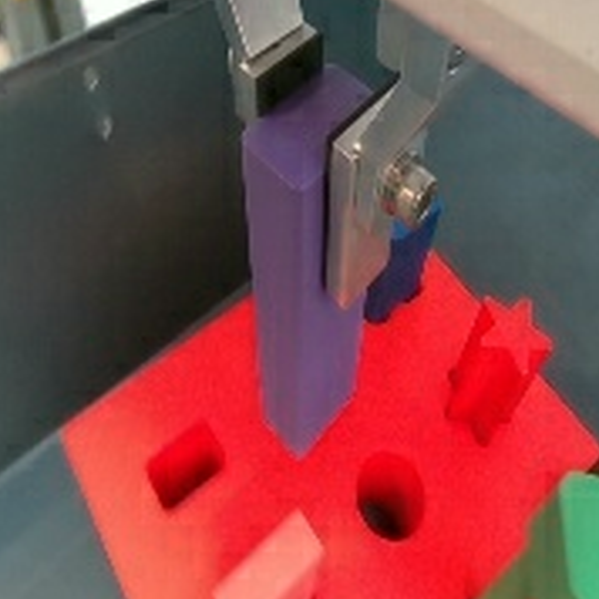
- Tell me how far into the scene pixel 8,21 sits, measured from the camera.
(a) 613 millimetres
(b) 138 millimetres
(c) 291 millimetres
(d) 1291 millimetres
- c
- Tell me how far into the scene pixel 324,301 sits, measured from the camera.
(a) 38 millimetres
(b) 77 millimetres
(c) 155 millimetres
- c
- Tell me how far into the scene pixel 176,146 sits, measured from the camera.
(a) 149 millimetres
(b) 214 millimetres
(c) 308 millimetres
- c
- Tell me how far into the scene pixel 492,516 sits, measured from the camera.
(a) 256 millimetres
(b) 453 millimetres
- a
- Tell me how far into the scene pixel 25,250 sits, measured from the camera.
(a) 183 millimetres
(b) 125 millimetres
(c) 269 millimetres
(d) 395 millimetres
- c
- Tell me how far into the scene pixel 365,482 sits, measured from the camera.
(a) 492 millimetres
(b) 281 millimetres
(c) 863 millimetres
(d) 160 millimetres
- b
